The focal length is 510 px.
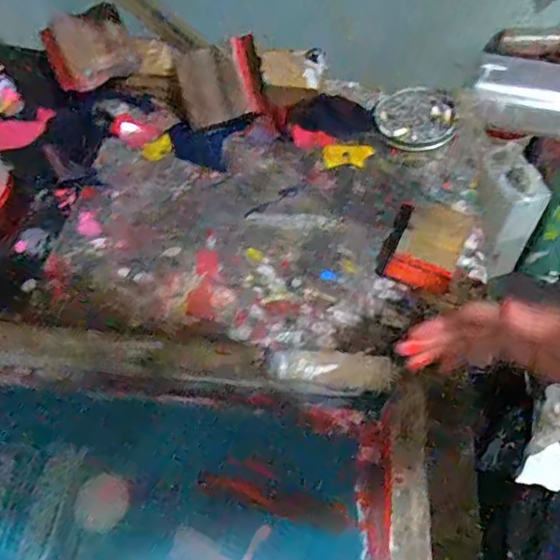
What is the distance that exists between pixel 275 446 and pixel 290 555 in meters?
0.08

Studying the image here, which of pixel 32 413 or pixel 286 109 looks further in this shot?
pixel 286 109

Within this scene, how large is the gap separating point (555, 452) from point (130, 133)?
38.62 inches

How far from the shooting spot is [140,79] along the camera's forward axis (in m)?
0.65

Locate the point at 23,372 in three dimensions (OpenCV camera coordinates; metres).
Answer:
(-0.231, 0.083, 0.458)

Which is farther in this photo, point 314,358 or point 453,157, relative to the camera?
point 453,157

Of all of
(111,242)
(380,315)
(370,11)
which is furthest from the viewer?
(370,11)

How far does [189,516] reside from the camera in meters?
0.40

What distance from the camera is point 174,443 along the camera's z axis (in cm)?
42.7

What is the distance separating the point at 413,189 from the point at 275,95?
0.20m

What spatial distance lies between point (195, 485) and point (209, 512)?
0.02 m

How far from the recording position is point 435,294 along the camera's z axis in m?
0.49

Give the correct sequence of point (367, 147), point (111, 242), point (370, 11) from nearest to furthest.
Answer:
1. point (111, 242)
2. point (367, 147)
3. point (370, 11)

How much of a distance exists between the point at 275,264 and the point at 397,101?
27.8 cm

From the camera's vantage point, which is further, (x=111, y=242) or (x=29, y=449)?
(x=111, y=242)

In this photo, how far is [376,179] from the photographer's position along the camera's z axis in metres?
0.58

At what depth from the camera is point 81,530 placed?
39.8cm

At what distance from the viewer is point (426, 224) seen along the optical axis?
52.0cm

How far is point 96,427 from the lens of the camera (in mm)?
435

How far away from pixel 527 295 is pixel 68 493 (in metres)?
0.74

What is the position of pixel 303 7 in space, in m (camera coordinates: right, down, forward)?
(0.046, -0.532, 0.995)

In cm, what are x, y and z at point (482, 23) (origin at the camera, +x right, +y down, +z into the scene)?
(39.0, -49.3, 98.0)

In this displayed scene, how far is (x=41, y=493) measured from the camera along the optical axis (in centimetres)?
41.3
